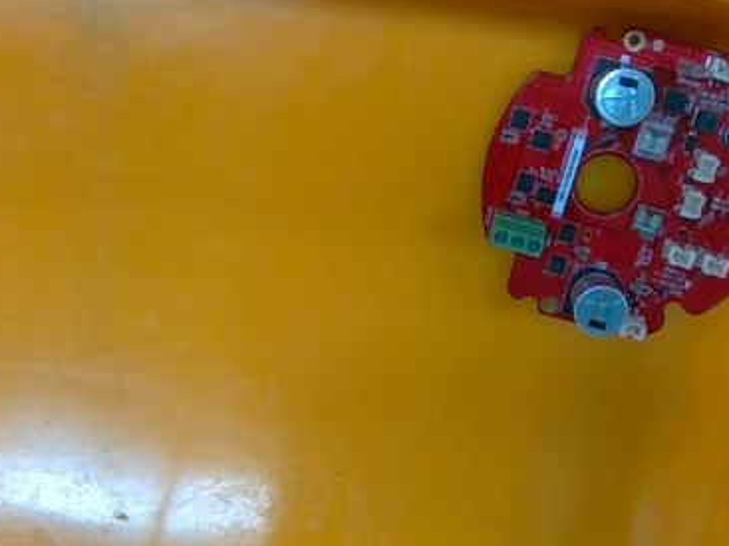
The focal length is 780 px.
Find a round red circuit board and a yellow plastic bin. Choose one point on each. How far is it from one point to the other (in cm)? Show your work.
Round red circuit board: at (706, 199), depth ≈ 23.0 cm
Yellow plastic bin: at (239, 80), depth ≈ 22.6 cm
Gap across the image ≈ 14.1 cm
Depth gap = 23.0 − 22.6 = 0.4 cm
Distance = √(gap across the image² + depth gap²) = √(14.1² + 0.4²) = 14.1 cm
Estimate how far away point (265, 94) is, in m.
0.23
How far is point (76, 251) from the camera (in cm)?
24.0
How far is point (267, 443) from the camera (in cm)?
26.8
